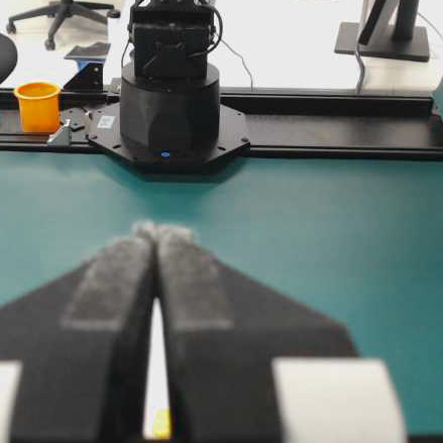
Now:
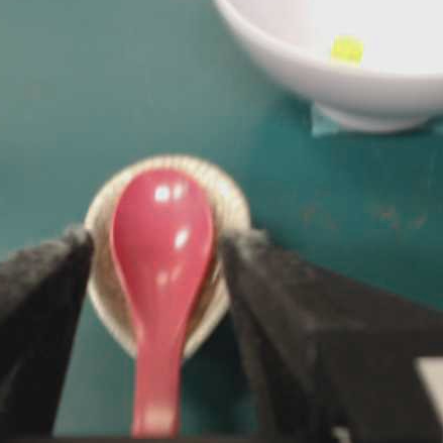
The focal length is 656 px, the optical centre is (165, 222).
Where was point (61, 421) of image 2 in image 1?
out of view
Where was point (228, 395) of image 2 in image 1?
out of view
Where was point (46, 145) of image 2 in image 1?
out of view
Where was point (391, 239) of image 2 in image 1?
out of view
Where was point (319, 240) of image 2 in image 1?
out of view
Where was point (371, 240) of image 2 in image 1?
out of view
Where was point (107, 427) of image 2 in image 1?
out of view
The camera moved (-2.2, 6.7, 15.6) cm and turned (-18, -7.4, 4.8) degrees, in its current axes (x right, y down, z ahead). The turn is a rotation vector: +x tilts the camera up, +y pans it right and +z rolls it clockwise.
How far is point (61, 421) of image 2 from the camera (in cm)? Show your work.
Same point in image 1: out of view, so can't triangulate
Depth by eye ≈ 23.3 cm
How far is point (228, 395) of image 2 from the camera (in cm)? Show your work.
Same point in image 1: out of view, so can't triangulate
Depth by eye ≈ 23.1 cm
